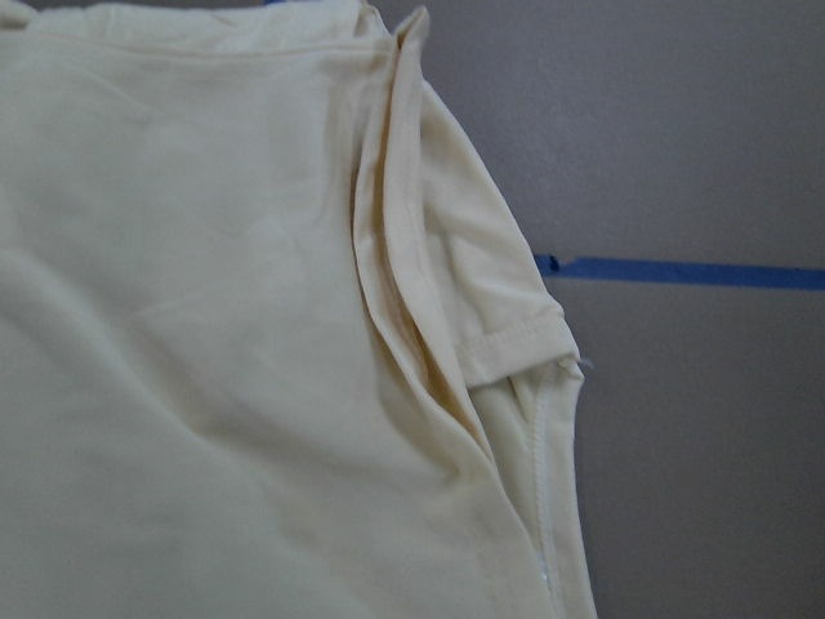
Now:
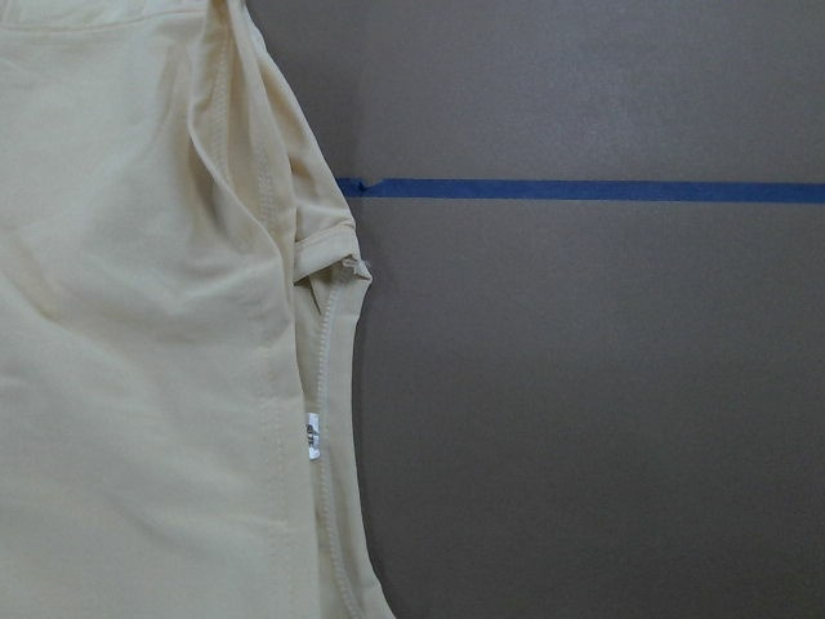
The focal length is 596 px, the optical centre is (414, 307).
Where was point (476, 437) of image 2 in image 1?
[724, 570]
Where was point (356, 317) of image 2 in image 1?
[571, 426]
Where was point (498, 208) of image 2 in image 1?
[708, 296]
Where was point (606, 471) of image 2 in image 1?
out of view
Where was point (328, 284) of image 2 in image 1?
[532, 383]
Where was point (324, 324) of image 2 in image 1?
[535, 435]
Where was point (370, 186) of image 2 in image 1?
[564, 265]
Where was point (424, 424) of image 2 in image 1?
[664, 556]
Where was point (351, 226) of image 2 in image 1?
[560, 315]
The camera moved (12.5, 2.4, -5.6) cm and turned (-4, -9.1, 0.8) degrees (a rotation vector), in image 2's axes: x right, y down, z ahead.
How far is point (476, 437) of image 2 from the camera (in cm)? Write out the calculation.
Match in image 1: (724, 570)
Lens distortion: small
Corrected for the turn = (724, 570) rotated by (4, 9.1, -0.8) degrees = (848, 540)
Shift in x = 848 − 476 = 372 px
Pixels from centre = 848 − 414 = 434 px
Depth = (focal length × move right − pixels from centre × move ahead) / shift = (596 × 12.5 − 434 × (-5.6)) / 372 = (7450 − (-2430.4)) / 372 = 9880.4 / 372 = 26.6 cm
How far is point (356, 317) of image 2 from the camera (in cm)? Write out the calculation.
Match in image 1: (571, 426)
Lens distortion: small
Corrected for the turn = (571, 426) rotated by (4, 9.1, -0.8) degrees = (677, 386)
Shift in x = 677 − 356 = 321 px
Pixels from centre = 677 − 414 = 263 px
Depth = (focal length × move right − pixels from centre × move ahead) / shift = (596 × 12.5 − 263 × (-5.6)) / 321 = (7450 − (-1472.8)) / 321 = 8922.8 / 321 = 27.8 cm
